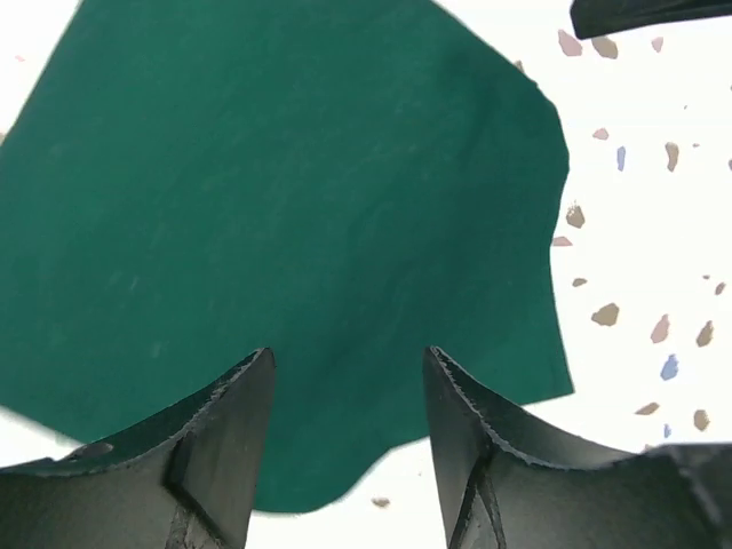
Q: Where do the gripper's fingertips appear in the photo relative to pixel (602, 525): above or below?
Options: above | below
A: above
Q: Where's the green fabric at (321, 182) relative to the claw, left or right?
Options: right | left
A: left
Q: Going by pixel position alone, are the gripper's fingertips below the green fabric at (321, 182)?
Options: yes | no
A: yes
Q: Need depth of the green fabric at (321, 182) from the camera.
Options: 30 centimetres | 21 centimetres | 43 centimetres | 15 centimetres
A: 21 centimetres
